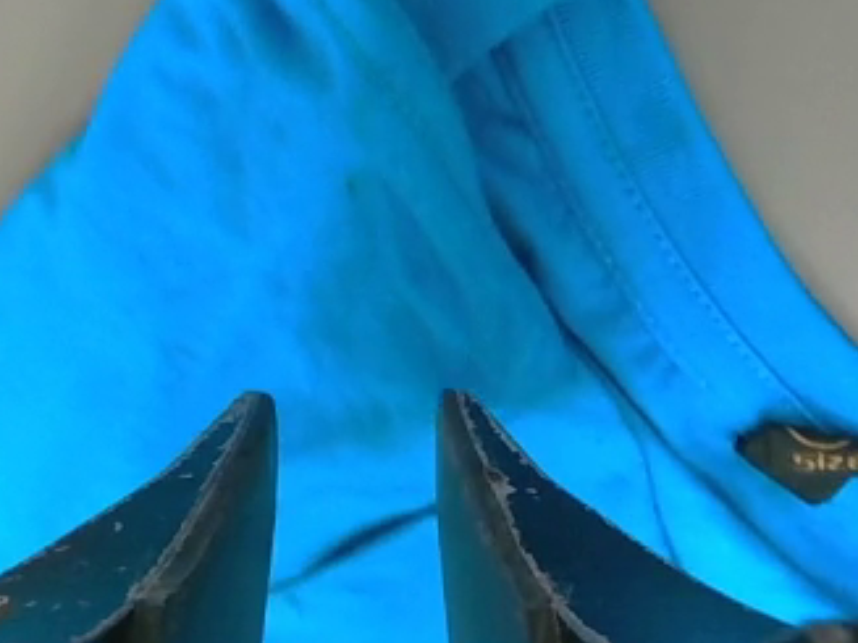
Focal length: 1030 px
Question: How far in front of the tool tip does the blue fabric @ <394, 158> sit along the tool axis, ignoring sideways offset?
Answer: about 2.7 centimetres

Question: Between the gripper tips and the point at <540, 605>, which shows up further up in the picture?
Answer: the gripper tips

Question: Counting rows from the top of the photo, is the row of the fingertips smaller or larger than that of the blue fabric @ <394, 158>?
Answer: larger

